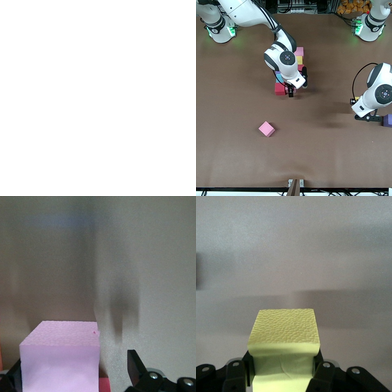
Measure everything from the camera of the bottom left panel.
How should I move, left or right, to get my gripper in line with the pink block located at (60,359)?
left
